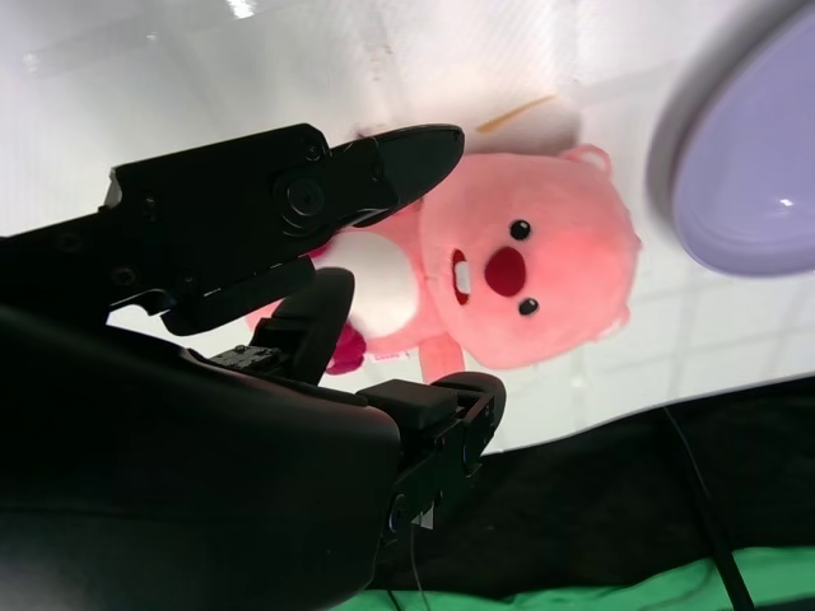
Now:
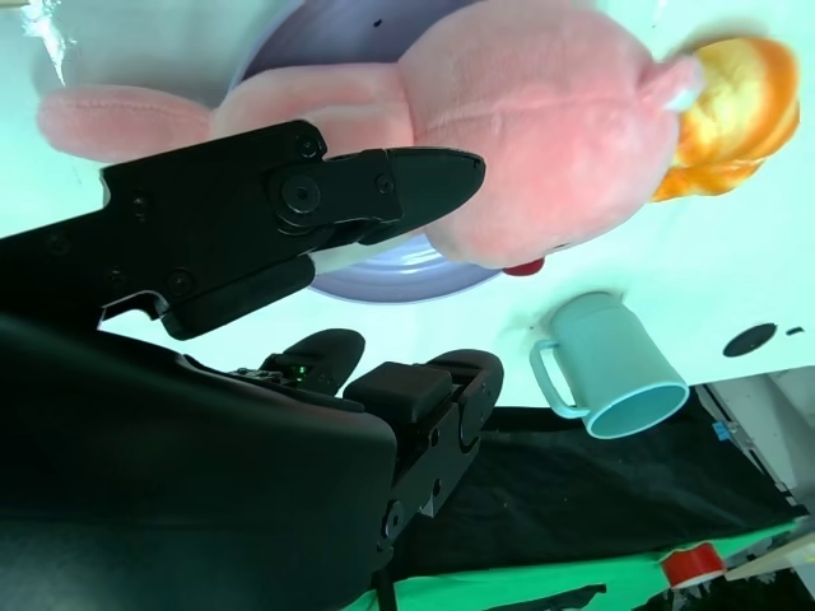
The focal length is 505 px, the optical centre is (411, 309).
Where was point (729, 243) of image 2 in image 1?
out of view
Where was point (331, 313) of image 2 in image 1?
[712, 293]
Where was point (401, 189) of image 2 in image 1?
on the gripper
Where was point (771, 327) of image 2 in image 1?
out of view
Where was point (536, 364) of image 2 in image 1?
out of view
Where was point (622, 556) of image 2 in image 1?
out of view
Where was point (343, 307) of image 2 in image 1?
[724, 285]
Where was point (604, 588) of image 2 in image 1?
out of view
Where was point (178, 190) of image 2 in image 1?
on the gripper
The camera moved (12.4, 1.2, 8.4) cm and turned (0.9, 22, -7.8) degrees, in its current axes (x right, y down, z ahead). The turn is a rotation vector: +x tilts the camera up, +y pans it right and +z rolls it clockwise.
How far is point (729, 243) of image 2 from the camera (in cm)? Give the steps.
Same point in image 1: out of view, so can't triangulate
Estimated depth: about 39.6 cm
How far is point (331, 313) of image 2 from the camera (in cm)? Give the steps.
Same point in image 1: (712, 293)
Lens distortion: small
Corrected for the turn = (712, 293) rotated by (-0.9, -22, 7.8) degrees = (489, 326)
Parallax in x = 489 - 331 = 158 px
Pixels from centre = 489 - 411 = 78 px
Depth = (focal length * move right - pixels from centre * move ahead) / parallax = (505 * 12.4 - 78 * 8.4) / 158 = (6262 - 655.2) / 158 = 5606.8 / 158 = 35.5 cm
